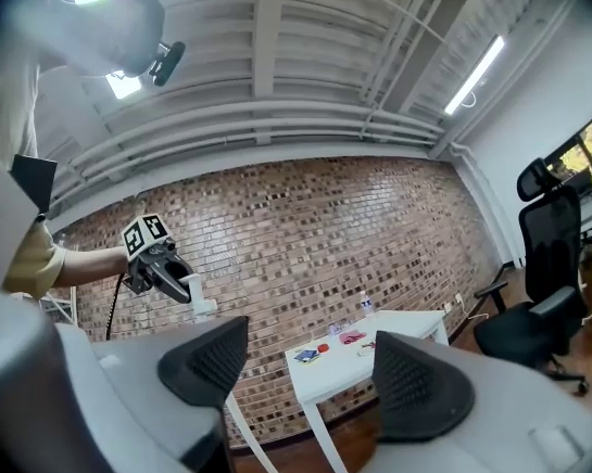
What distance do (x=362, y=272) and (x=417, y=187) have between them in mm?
1531

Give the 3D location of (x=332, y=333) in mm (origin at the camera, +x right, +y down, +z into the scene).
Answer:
(244, 662, 995)

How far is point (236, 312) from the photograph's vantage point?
1038 mm

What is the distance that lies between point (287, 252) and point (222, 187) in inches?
32.94

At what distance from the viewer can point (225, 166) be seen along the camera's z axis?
1.48 m

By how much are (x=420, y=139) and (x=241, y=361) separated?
128.67 inches

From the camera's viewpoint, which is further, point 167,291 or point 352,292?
point 352,292

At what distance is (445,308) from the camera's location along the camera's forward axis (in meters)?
1.22

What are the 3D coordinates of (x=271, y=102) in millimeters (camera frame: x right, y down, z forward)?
(-222, -1118, 1151)

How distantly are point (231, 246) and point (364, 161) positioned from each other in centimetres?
175.8

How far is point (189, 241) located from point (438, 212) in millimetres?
2775

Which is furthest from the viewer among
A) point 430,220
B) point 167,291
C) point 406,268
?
point 430,220

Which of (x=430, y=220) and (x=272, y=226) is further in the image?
(x=430, y=220)

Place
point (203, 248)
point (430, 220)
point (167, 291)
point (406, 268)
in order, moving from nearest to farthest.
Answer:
point (167, 291) → point (203, 248) → point (406, 268) → point (430, 220)

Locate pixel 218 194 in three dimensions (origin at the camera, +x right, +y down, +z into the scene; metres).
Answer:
(-0.679, -0.367, 1.362)

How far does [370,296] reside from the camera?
47.22 inches

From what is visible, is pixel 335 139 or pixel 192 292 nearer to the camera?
pixel 192 292

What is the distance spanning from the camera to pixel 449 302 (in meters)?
1.26

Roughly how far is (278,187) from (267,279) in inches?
32.48

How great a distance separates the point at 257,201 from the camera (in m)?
1.39

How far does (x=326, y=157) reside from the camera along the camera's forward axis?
171.8 cm

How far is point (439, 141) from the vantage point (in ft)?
6.38

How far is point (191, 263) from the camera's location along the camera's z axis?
3.673 ft
